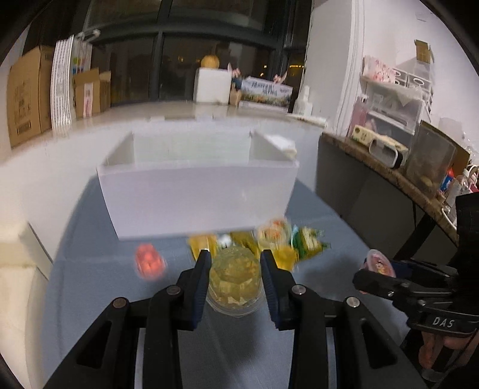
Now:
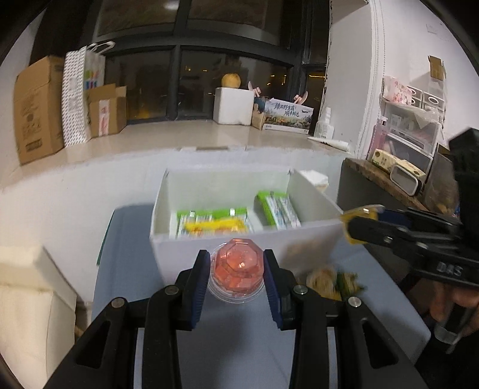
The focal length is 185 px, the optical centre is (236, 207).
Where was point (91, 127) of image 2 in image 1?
[76, 110]
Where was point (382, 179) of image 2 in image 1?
[359, 152]
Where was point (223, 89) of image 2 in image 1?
[201, 69]
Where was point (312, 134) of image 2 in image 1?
[291, 112]
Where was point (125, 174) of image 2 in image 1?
[100, 144]
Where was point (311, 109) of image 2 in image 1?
[290, 88]
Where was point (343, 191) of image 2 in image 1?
[322, 168]
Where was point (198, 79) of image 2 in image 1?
[179, 62]
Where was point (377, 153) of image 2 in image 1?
[357, 129]
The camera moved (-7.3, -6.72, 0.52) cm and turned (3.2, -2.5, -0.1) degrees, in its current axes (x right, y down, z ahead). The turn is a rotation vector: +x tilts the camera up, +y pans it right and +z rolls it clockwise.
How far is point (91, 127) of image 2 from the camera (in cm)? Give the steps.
In image 1: (76, 110)
Lens distortion: too large to triangulate
Depth by eye ≈ 51.8 cm
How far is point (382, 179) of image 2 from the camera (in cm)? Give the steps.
In image 1: (359, 152)
Lens distortion: too large to triangulate
Depth by eye ≈ 51.2 cm
